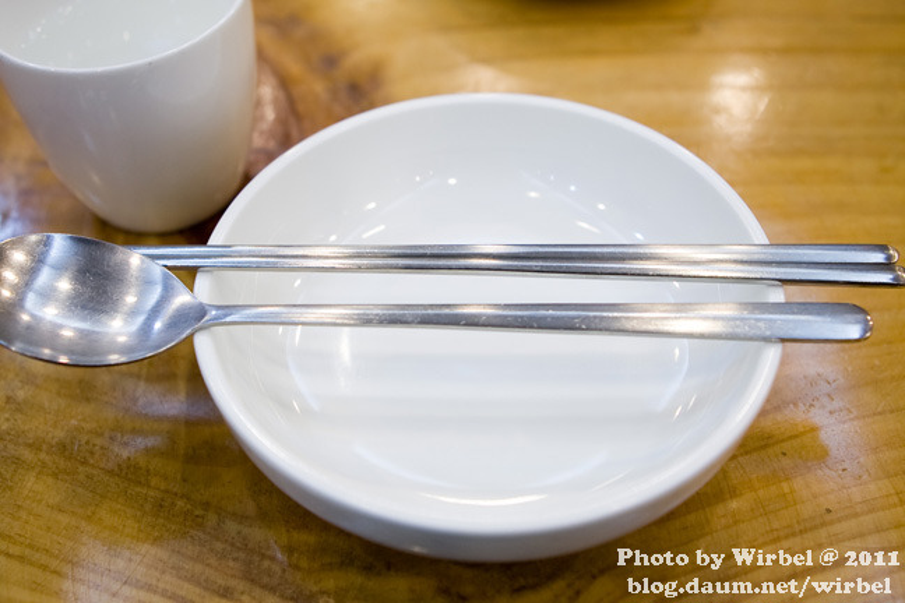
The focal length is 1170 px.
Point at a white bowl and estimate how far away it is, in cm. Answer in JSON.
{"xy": [481, 388], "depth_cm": 26.7}
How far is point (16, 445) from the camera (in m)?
0.265
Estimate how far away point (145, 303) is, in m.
0.262
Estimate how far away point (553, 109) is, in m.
0.308
